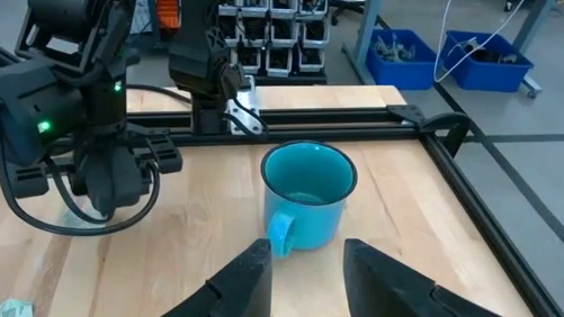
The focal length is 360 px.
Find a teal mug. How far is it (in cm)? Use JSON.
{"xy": [307, 170], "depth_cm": 46.8}
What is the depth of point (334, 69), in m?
2.708
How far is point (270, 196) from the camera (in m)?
0.401
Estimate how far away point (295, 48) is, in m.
2.395
